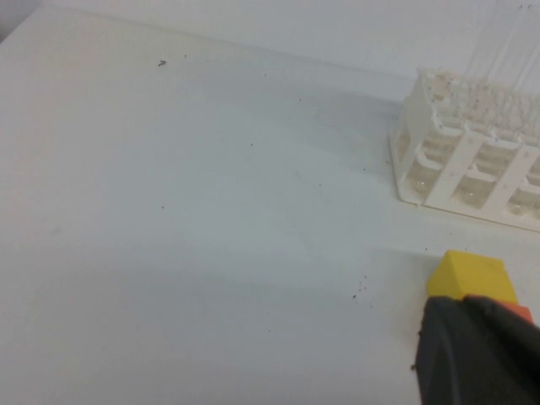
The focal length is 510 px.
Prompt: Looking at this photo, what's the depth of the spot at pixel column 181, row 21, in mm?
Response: 643 millimetres

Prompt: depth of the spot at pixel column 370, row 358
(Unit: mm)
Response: 288 millimetres

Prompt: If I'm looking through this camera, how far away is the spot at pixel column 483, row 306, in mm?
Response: 107 millimetres

